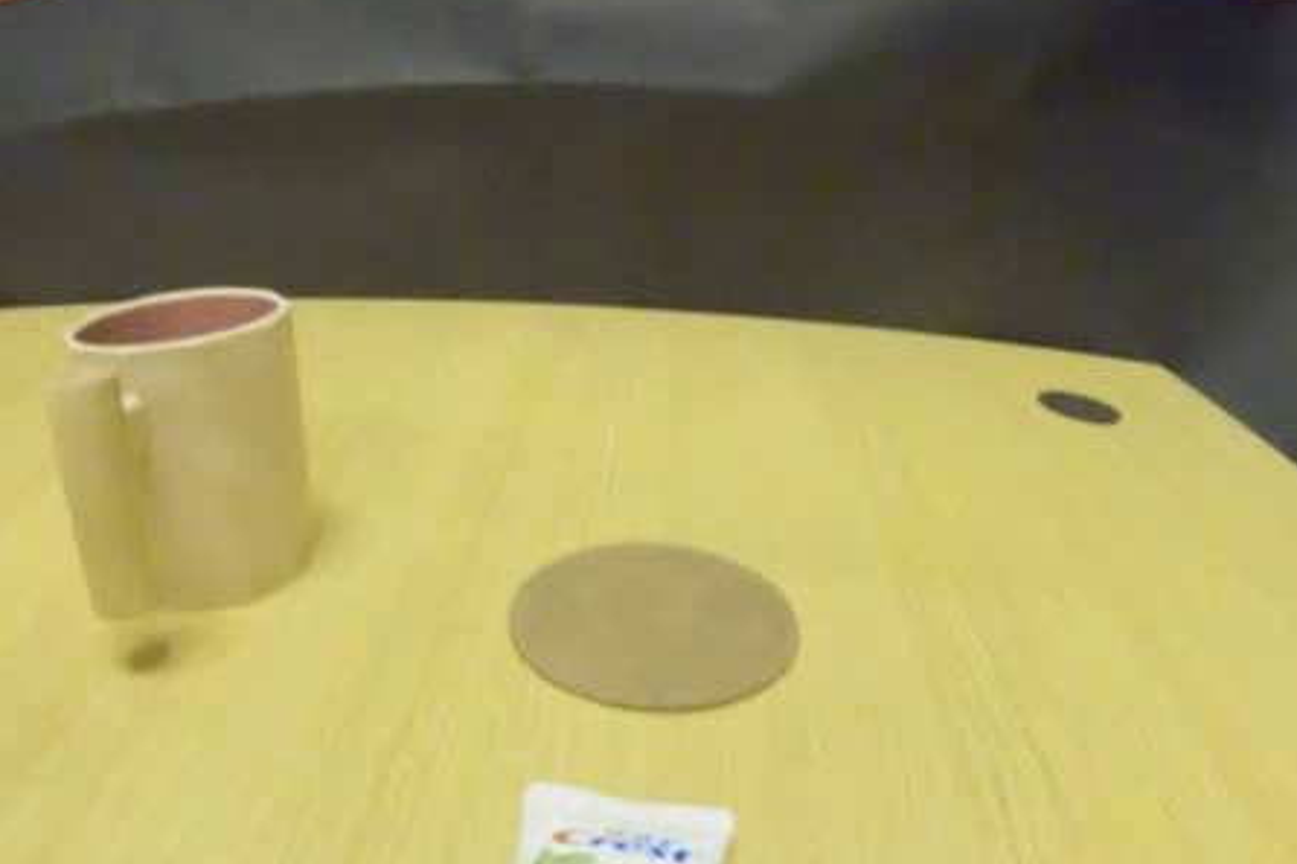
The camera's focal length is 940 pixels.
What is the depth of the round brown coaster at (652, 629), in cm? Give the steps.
Real span ≈ 9.6 cm
Opposite edges: (510, 626), (798, 626)
Span in the image = 798 - 510 = 288 px
Distance from the camera = focal length * real span / span in the image = 940 * 9.6 / 288 = 31.3 cm
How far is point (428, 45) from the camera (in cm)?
54.2
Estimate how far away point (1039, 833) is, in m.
0.217
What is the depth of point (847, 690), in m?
0.275
